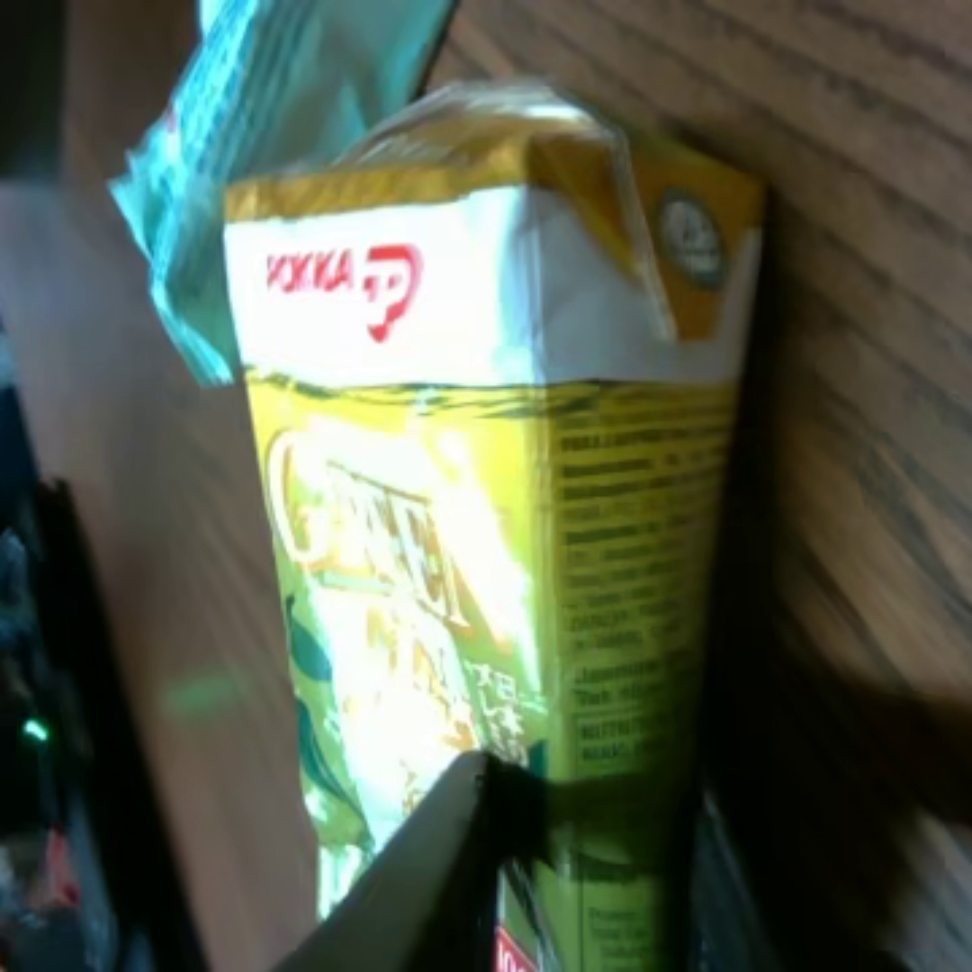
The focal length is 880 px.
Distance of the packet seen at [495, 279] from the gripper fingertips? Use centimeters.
It's 5.6 centimeters.
